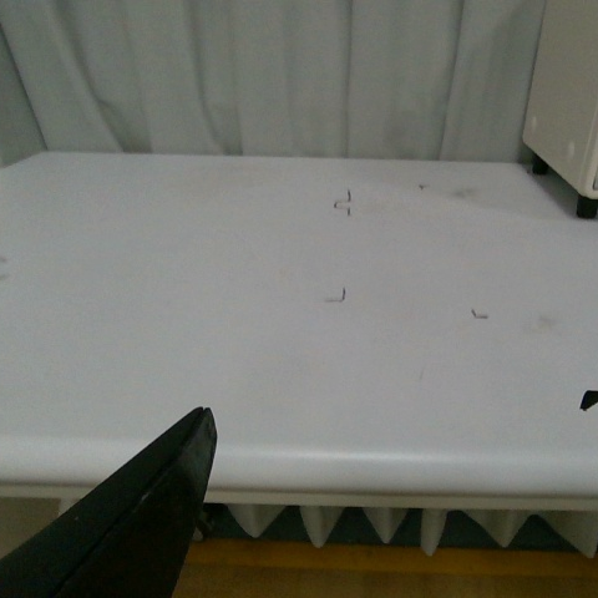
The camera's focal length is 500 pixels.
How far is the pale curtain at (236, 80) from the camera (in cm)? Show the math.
Real size ≈ 63.7 cm
Endpoints: (24, 80), (530, 80)
Size in pixels = 530 - 24 = 506 px
Distance from the camera = focal length × real size / size in pixels = 500 × 63.7 / 506 = 62.9 cm
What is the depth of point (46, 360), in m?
0.32
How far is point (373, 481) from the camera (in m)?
0.25
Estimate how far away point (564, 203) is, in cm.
56.6
